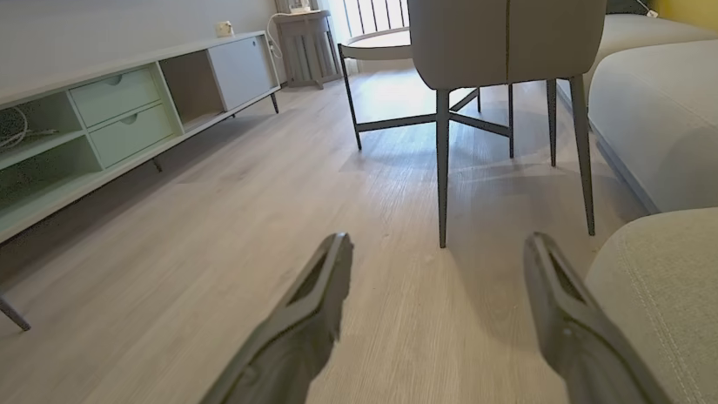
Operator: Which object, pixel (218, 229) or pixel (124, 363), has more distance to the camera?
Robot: Pixel (218, 229).
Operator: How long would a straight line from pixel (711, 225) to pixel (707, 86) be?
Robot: Roughly 0.604 m.
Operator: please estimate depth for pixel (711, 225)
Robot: Roughly 0.402 m.
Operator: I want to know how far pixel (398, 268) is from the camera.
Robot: Roughly 1.085 m.
